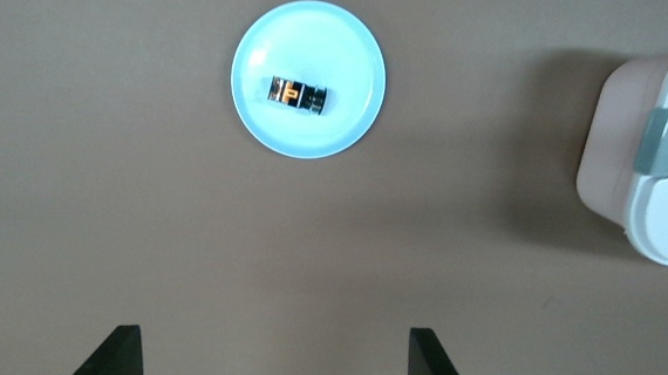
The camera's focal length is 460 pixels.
Is the fingertip distance to the plate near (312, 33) shorter than 0.8 meters?
Yes.

Is the fingertip distance to the switch shorter than 0.17 meters?
No.

